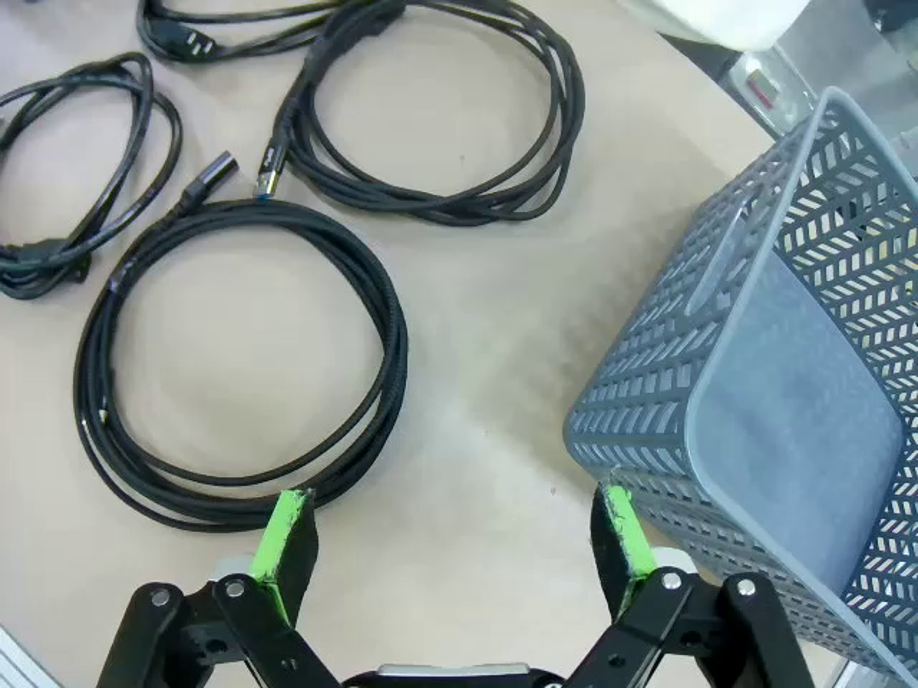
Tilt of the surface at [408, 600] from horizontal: 0 degrees
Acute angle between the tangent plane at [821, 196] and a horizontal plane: 88 degrees
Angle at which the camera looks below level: 76 degrees
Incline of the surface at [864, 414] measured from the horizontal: 2 degrees
